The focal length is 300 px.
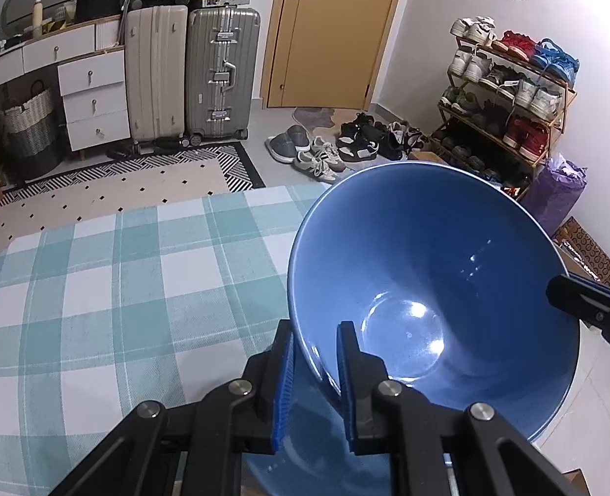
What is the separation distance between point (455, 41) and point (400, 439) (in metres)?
2.662

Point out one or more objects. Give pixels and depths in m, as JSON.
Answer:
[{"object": "desk", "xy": [95, 286], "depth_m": 0.397}]

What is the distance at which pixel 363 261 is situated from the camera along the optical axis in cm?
19.2

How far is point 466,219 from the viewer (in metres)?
0.196

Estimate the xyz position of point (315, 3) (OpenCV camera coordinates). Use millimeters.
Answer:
(63, -1988, 1847)

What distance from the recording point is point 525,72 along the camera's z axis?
3.848ft

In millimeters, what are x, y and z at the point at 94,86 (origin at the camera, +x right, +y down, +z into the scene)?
(-1171, -882, 1165)

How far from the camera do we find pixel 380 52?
7.857ft

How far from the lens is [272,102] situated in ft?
7.770

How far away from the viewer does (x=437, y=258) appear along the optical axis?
0.204 metres

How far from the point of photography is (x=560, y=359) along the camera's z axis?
0.405 feet

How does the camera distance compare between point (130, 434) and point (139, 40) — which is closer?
point (130, 434)

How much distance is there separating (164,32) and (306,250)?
1.652 m

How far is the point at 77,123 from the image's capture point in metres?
1.273

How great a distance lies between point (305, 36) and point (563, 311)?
2624mm

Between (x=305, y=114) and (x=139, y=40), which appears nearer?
(x=139, y=40)

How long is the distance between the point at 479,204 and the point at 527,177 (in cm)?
166.5

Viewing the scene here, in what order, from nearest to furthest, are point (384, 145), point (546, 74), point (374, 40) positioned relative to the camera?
point (546, 74)
point (384, 145)
point (374, 40)
